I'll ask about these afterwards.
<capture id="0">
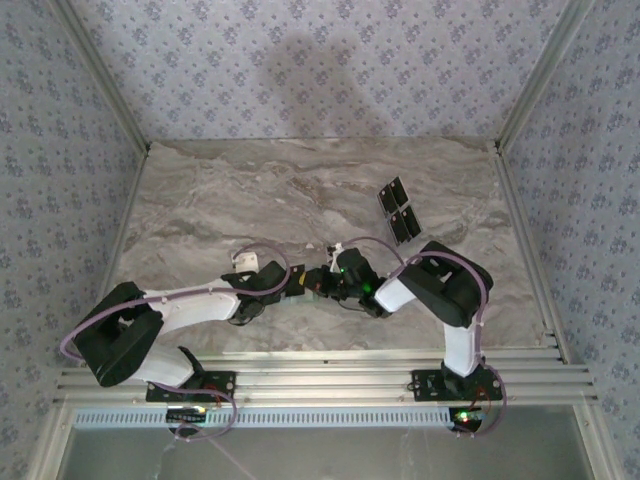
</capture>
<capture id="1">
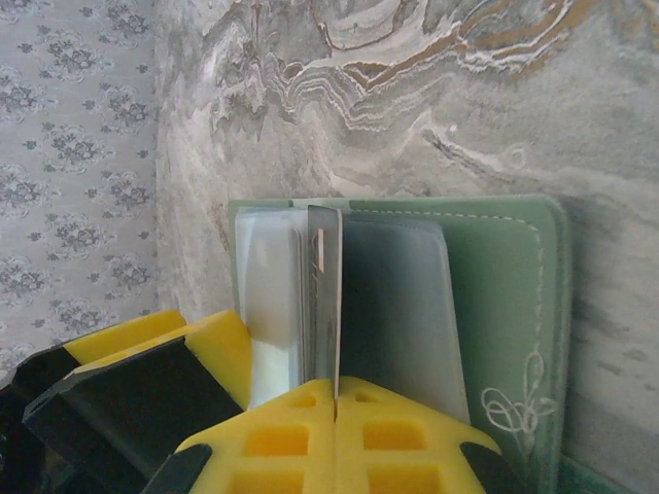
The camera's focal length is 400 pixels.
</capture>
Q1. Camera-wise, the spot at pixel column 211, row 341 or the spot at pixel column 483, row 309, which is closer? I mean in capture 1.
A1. The spot at pixel column 483, row 309

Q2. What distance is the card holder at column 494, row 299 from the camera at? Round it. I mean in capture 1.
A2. 3 in

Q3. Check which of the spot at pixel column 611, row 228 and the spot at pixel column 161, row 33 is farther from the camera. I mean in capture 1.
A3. The spot at pixel column 161, row 33

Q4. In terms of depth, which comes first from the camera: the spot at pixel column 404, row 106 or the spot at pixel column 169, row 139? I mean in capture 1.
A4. The spot at pixel column 404, row 106

